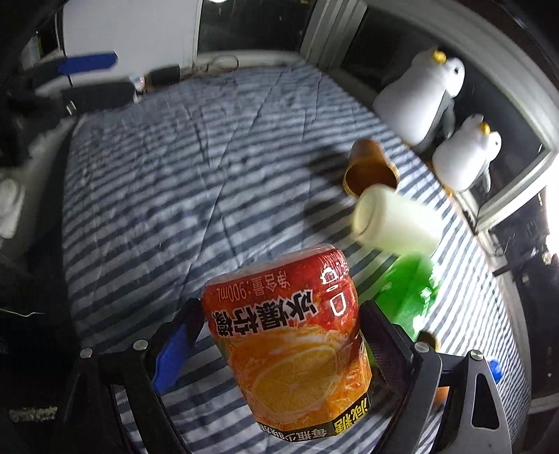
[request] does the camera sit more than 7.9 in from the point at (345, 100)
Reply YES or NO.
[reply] YES.
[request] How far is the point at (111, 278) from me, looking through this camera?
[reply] 172 mm.
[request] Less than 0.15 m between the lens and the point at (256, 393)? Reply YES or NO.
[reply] YES.
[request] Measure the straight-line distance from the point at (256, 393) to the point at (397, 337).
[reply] 69 mm.
